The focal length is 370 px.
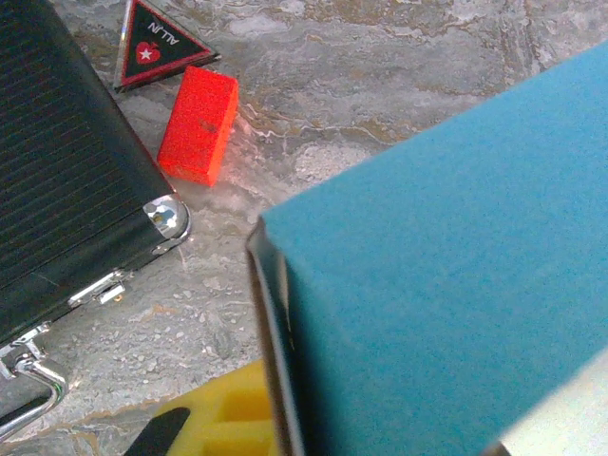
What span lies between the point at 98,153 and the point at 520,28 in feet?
1.049

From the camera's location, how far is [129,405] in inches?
8.24

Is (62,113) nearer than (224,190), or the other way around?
(62,113)

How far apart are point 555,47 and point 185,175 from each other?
0.305 metres

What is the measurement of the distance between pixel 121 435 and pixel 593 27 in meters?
0.456

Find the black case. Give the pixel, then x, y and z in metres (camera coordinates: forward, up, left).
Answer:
(66,161), at (0.160, 0.029, 0.105)

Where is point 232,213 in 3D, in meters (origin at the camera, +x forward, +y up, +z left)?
(0.234, 0.010, 0.048)

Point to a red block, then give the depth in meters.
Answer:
(198, 124), 0.208 meters

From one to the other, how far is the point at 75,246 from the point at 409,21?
0.268 metres

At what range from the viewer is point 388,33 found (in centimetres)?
27.3

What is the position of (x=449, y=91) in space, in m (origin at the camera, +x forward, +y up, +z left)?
(0.275, 0.102, -0.105)

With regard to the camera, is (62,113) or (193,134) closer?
(62,113)

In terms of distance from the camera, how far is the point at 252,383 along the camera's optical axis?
73 mm

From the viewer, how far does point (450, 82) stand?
27.6 cm

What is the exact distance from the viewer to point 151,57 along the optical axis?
231mm

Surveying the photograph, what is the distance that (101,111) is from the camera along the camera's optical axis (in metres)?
0.167

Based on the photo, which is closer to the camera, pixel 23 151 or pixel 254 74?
pixel 23 151

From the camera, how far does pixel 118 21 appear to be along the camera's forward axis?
0.239 metres

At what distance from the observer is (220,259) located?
22.9cm
